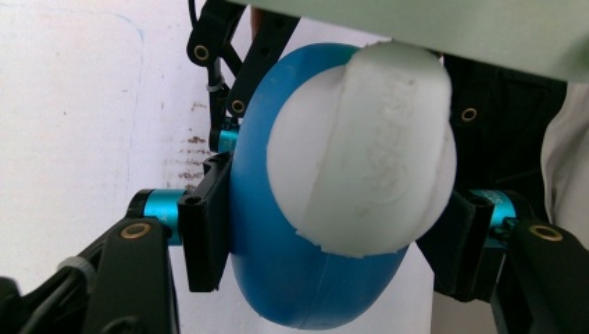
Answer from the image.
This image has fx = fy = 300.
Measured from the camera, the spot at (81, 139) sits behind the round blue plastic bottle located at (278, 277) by 19.9 centimetres.
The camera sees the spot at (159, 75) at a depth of 29.0 centimetres.
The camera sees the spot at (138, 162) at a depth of 28.3 centimetres.
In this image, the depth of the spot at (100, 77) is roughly 28.8 centimetres.
